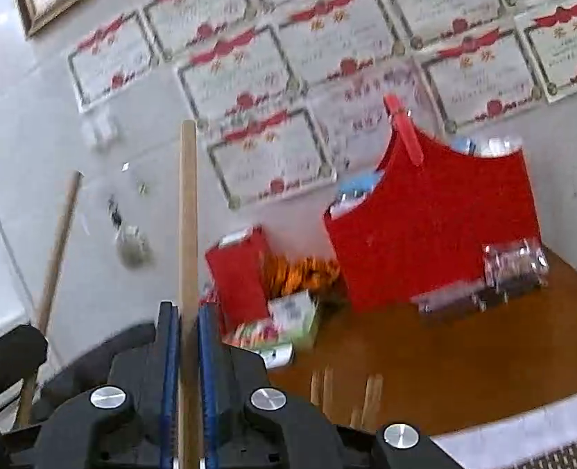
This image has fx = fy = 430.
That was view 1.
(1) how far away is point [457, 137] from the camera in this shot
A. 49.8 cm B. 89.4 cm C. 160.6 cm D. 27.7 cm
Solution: B
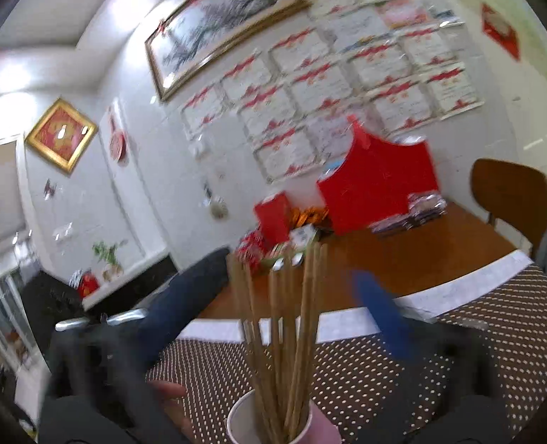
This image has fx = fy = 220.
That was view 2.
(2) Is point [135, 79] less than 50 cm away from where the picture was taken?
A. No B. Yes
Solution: A
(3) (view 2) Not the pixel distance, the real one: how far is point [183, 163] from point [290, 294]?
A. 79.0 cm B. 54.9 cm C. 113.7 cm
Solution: C
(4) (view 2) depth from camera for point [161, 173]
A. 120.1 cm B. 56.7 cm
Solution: A
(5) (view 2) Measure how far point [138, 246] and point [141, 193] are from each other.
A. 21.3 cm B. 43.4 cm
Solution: B
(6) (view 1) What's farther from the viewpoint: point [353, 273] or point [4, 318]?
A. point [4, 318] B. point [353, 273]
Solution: A
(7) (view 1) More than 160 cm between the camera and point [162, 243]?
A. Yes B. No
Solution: B
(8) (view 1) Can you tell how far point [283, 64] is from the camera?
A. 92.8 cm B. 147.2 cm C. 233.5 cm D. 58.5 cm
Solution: A
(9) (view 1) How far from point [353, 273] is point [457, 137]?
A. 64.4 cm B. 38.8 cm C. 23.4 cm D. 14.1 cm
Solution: B
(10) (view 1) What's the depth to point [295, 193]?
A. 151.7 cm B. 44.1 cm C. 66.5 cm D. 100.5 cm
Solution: D
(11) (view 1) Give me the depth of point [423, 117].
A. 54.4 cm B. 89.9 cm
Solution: B
